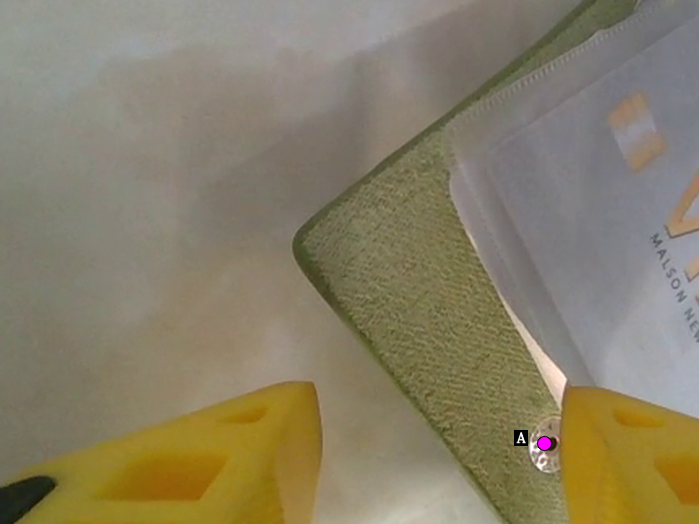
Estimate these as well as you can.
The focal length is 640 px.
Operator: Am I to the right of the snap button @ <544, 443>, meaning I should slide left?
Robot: Nope.
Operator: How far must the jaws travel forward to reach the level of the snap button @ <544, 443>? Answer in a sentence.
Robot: The axial distance from the jaws to the snap button @ <544, 443> is 15 mm.
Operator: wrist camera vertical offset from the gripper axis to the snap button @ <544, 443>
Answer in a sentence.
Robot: Looking through the wrist camera, the vertical separation between the gripper's forward line and the snap button @ <544, 443> is 23 mm down.
